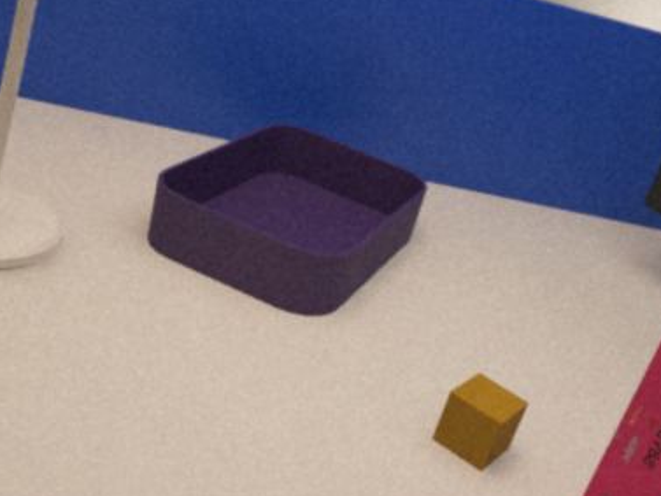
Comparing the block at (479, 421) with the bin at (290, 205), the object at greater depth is the bin.
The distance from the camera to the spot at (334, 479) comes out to 23.0 in.
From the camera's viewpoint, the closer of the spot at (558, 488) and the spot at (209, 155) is the spot at (558, 488).
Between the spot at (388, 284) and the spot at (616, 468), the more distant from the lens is the spot at (388, 284).
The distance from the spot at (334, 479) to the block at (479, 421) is 4.5 in.
